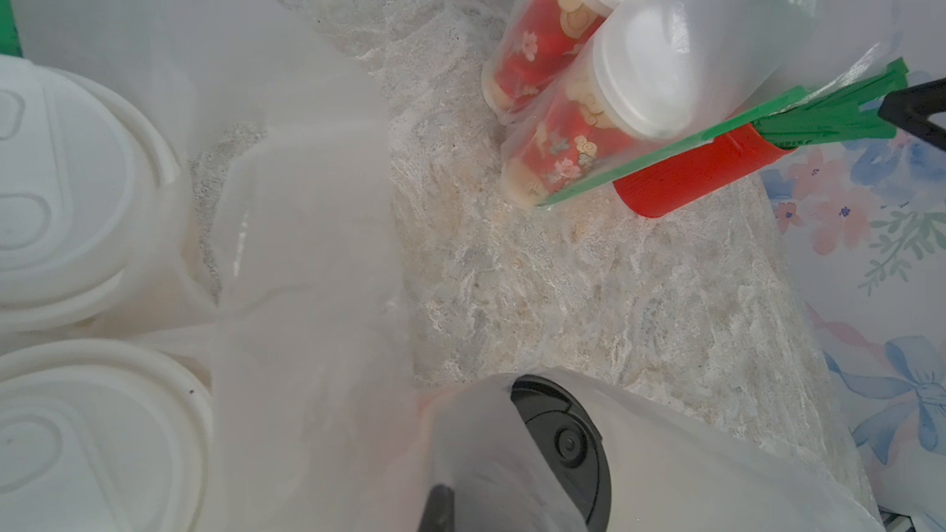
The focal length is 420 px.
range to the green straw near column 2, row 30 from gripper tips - 8.2 inches
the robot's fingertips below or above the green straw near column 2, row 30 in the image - below
